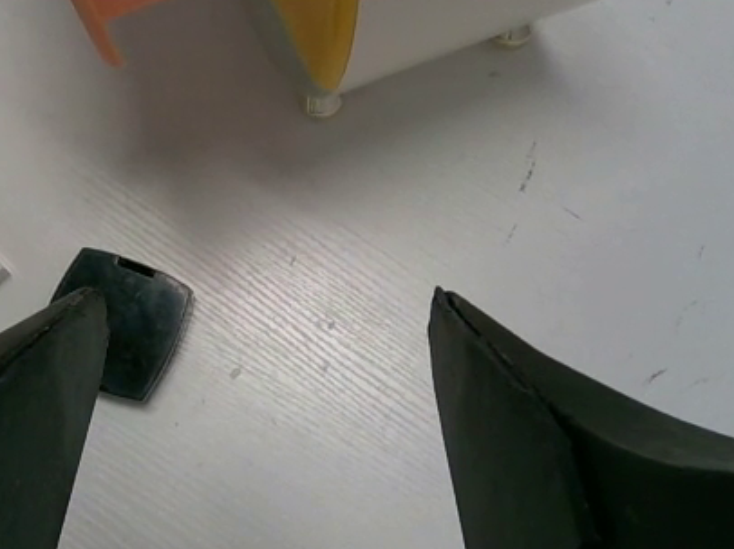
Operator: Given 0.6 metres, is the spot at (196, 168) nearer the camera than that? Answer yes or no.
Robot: Yes
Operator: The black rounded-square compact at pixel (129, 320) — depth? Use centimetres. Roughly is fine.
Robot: 35
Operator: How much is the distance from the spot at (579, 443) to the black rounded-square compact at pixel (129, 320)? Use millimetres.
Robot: 307
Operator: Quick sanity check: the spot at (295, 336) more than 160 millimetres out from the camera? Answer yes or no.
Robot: Yes
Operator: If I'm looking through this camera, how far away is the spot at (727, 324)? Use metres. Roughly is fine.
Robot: 0.41
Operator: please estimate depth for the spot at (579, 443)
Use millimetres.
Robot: 79
